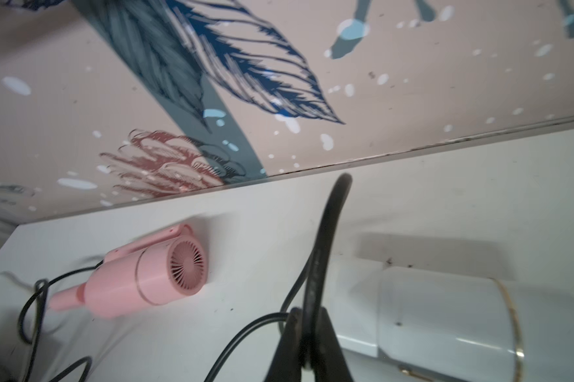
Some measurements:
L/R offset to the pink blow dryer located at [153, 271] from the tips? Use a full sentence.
The arm's lateral step to align the jaws with the pink blow dryer is 16.5 centimetres left.
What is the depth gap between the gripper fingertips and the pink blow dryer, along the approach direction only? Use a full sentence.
Ignoring sideways offset, the pink blow dryer is ahead of the fingertips along the tool axis by 11.1 centimetres.
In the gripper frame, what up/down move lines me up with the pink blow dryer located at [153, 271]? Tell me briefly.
It's 8.6 centimetres down.
